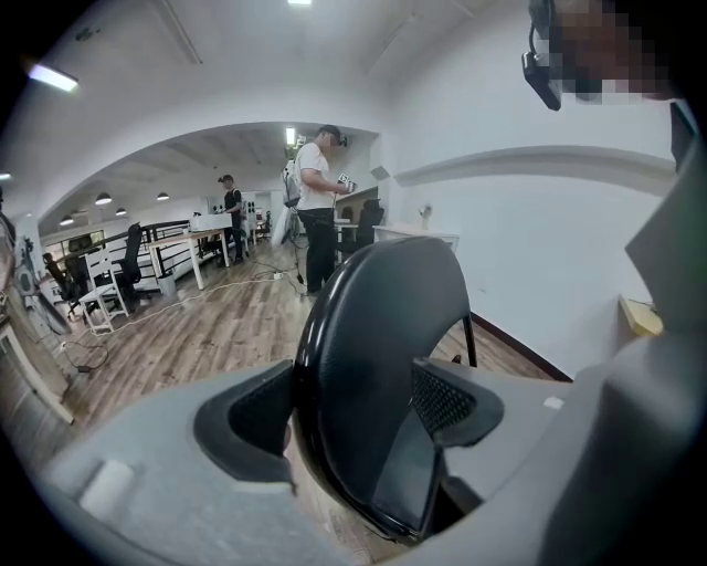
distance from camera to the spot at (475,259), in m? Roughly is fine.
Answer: Roughly 1.4 m.
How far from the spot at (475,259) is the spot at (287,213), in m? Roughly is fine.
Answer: roughly 1.8 m
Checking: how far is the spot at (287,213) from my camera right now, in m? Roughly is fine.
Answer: That's 1.4 m.
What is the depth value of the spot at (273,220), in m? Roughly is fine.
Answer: Maybe 5.2 m.
